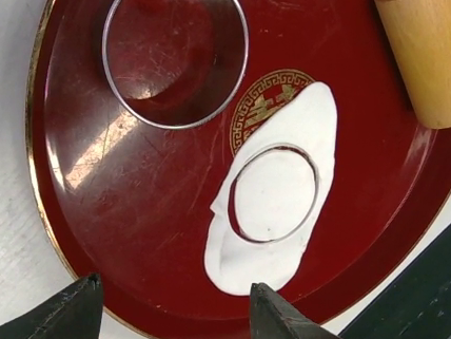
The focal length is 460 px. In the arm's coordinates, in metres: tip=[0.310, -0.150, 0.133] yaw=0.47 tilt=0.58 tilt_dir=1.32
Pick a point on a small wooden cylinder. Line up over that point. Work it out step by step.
Small wooden cylinder: at (419, 2)
Spot straight below the gripper: (95, 178)
Error right in the image ≈ 0.172 m
Error up in the image ≈ 0.087 m
Image right, in the arm's axes = (cos(yaw), sin(yaw)) = (cos(0.47), sin(0.47)) = (0.892, 0.453)
Image up, in the arm's axes = (-sin(yaw), cos(yaw)) = (-0.453, 0.892)
Move = error right × image right + error up × image up = 0.172 × (0.892, 0.453) + 0.087 × (-0.453, 0.892) = (0.114, 0.156) m
New position = tip + move = (0.310, -0.150) + (0.114, 0.156) = (0.424, 0.006) m
Length of the move = √(0.114² + 0.156²) = 0.193 m
Lined up before moving (within 0.02 m)? 0.193 ≥ 0.02, so no
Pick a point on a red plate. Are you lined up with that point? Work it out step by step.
Red plate: at (128, 176)
Spot straight below the gripper: (95, 178)
Error right in the image ≈ 0.018 m
Error up in the image ≈ -0.001 m
Image right, in the arm's axes = (cos(yaw), sin(yaw)) = (cos(0.47), sin(0.47)) = (0.892, 0.453)
Image up, in the arm's axes = (-sin(yaw), cos(yaw)) = (-0.453, 0.892)
Move = error right × image right + error up × image up = 0.018 × (0.892, 0.453) + (-0.001) × (-0.453, 0.892) = (0.017, 0.007) m
New position = tip + move = (0.310, -0.150) + (0.017, 0.007) = (0.327, -0.143) m
Length of the move = √(0.017² + 0.007²) = 0.018 m
Lined up (within 0.02 m)? 0.018 < 0.02, so yes
